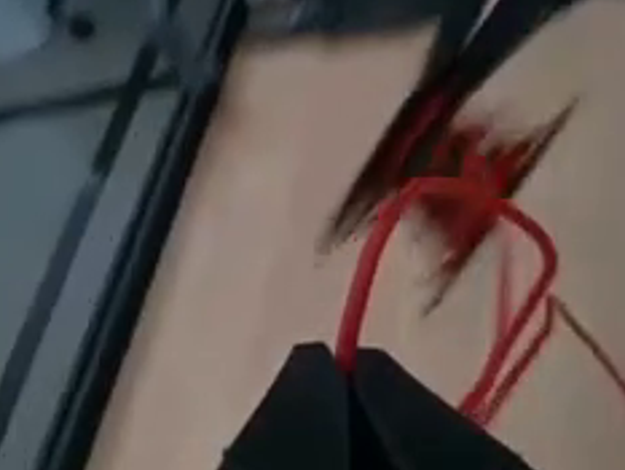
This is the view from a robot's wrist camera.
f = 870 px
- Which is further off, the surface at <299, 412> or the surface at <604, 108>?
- The surface at <604, 108>.
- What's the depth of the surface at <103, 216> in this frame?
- 1869 mm.
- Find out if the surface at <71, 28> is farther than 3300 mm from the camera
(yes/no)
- No.
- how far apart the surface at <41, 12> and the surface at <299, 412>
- 2526 mm.
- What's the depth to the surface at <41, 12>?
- 2406 mm.
